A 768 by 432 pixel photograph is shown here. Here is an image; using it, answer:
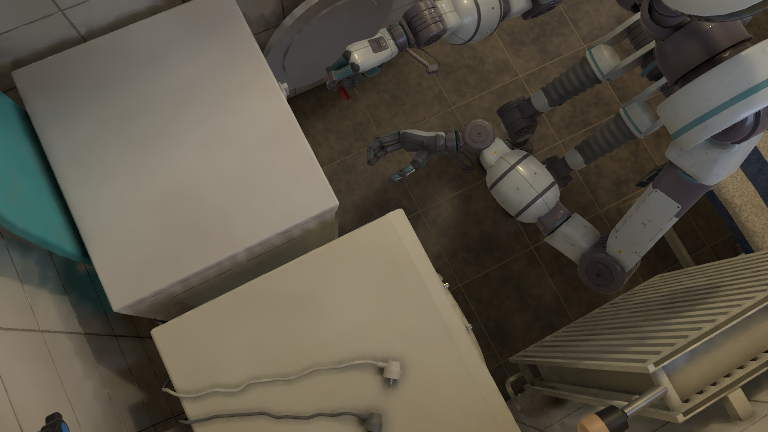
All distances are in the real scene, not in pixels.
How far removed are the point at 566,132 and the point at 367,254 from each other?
1354mm

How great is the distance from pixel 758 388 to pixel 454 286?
112.7 cm

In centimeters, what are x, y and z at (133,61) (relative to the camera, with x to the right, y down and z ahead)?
(-56.9, -35.1, 134.9)

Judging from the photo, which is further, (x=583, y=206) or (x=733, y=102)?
(x=583, y=206)

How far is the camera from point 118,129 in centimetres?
131.2

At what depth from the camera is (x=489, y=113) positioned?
232.8cm

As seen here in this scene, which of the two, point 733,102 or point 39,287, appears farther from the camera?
point 39,287

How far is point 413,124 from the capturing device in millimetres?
2292

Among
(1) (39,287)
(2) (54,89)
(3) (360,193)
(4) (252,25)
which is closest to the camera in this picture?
(1) (39,287)

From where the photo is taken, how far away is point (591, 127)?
2351mm

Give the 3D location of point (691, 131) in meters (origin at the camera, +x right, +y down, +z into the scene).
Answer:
(0.538, -0.148, 1.038)

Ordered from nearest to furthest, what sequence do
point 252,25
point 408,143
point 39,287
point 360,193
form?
point 39,287 < point 408,143 < point 252,25 < point 360,193

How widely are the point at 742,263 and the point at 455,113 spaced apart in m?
1.156

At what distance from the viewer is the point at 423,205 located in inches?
87.57

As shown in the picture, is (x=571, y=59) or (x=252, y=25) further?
(x=571, y=59)

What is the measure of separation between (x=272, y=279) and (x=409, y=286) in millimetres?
294

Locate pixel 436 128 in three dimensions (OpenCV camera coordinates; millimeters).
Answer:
(203, -338, 2296)

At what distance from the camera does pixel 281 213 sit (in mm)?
1301

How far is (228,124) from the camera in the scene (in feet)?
4.381

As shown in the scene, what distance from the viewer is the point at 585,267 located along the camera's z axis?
1406 mm

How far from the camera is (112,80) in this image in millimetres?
1335

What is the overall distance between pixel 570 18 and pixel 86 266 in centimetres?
202.5

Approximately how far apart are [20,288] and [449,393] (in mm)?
877
